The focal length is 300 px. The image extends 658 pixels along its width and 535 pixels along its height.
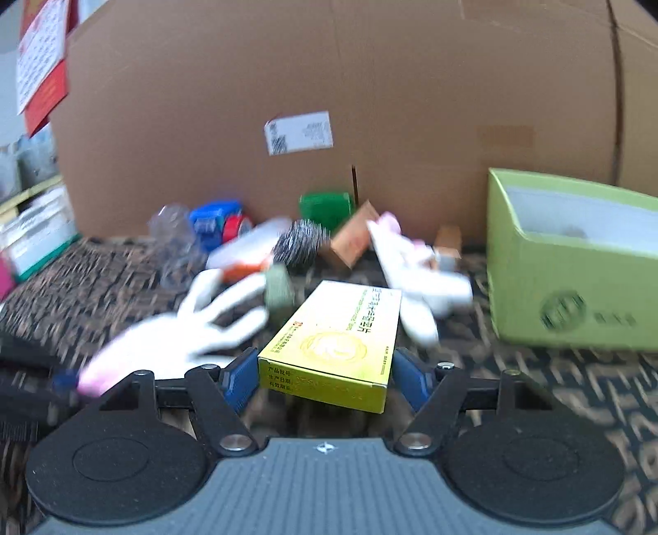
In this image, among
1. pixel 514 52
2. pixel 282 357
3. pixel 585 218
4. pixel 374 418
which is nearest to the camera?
pixel 282 357

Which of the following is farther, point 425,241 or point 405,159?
point 425,241

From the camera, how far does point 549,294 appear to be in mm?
168

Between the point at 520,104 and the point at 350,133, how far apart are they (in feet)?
0.649

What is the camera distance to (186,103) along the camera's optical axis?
13.24 inches

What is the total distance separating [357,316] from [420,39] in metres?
0.288

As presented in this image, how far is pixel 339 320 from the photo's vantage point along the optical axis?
0.156 m

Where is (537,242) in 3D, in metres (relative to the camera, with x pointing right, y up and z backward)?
(0.130, 0.022, -0.154)

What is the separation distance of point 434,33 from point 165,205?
447 mm

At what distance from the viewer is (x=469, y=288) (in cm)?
21.6

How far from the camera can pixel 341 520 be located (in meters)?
0.037

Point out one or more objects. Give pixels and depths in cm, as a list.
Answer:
- yellow box [335,344]: 13.7 cm

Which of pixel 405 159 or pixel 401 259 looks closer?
pixel 401 259

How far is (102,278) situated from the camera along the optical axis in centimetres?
36.7

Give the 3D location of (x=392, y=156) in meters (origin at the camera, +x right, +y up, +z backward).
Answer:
(0.076, 0.136, -0.315)

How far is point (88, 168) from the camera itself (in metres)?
0.450

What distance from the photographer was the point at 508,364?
18.2cm

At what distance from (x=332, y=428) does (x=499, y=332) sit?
0.467ft
